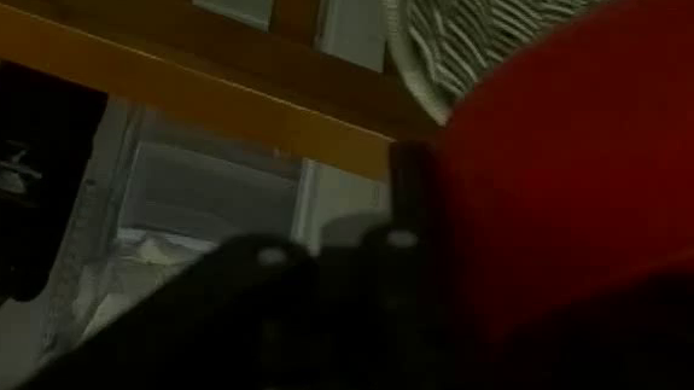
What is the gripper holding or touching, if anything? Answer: It's too dark to be sure, but a large red object is right up against the dark gripper parts.
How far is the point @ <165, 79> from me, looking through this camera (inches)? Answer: 22.8 in.
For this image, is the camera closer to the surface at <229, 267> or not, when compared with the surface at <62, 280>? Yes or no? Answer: Yes.
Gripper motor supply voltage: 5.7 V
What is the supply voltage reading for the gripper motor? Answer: 5.7 V
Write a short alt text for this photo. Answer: A dim, blurry view of dark gripper parts and a large red shape near a wooden beam and a woven item.
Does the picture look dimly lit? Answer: Yes, it is quite dark.
